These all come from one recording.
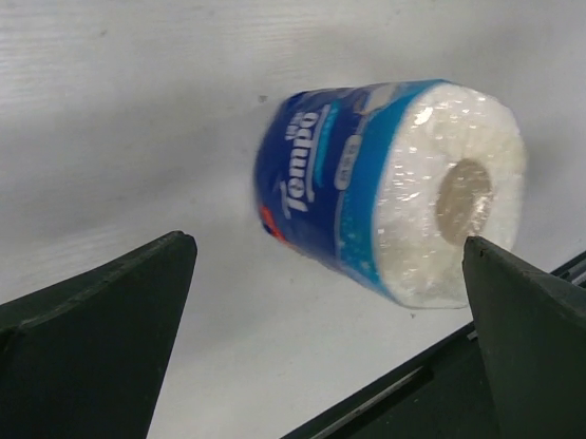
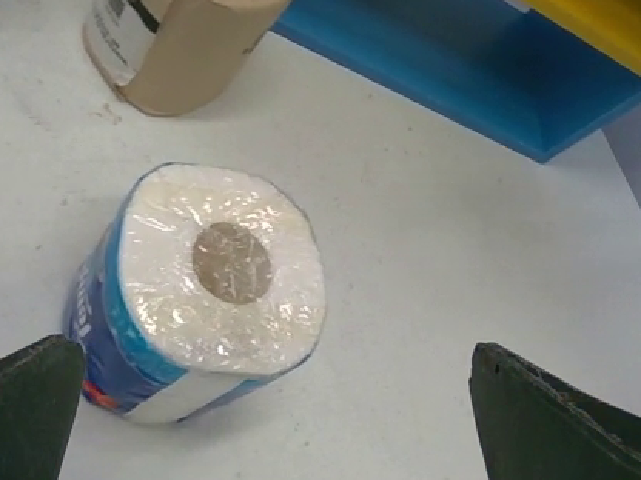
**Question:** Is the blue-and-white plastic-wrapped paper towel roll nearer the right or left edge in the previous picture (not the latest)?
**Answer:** right

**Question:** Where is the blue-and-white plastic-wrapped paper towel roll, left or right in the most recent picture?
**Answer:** left

